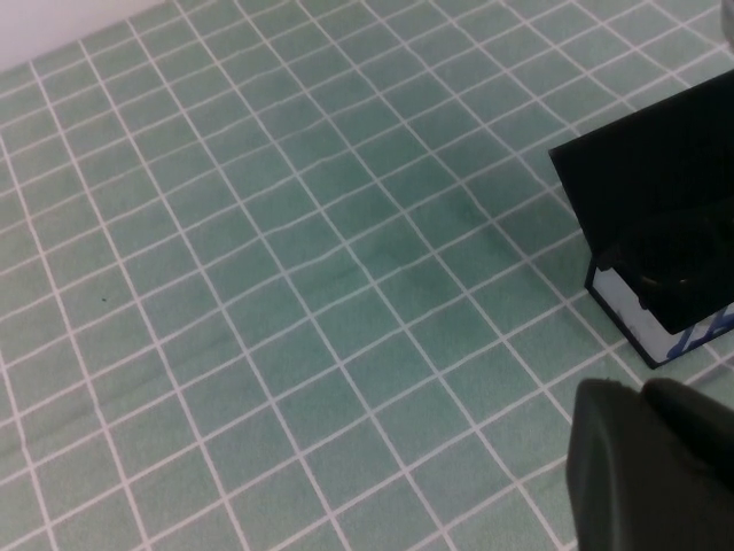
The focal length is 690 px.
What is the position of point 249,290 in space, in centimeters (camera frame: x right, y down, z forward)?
(-7.8, 0.0, 47.2)

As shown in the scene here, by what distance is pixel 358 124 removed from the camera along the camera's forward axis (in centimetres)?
54.7

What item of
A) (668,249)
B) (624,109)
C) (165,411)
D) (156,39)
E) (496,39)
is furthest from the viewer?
(156,39)

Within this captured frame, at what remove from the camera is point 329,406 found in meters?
0.419

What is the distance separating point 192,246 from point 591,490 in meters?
0.434

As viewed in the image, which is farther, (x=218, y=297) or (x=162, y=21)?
(x=162, y=21)

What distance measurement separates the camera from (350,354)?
1.431ft

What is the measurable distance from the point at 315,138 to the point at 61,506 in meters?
0.312

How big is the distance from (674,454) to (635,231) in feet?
1.056

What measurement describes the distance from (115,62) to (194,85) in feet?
0.287

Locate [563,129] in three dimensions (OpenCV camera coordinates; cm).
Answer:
(14.8, -12.0, 51.8)

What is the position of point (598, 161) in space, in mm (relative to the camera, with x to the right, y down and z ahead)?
(123, -68, 367)

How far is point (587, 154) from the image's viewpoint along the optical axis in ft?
1.199

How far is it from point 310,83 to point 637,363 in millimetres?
341

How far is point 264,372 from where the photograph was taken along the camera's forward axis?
0.437m

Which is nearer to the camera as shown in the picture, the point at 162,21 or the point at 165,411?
the point at 165,411

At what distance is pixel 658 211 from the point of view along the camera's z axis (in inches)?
14.96

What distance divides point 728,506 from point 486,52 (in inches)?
21.53

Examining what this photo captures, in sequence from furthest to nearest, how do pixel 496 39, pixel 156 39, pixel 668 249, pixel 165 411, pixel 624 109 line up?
pixel 156 39 → pixel 496 39 → pixel 624 109 → pixel 165 411 → pixel 668 249

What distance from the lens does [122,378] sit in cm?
44.7

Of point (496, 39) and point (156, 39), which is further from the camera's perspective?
point (156, 39)

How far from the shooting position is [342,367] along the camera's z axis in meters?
0.432

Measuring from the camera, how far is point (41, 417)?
1.439ft
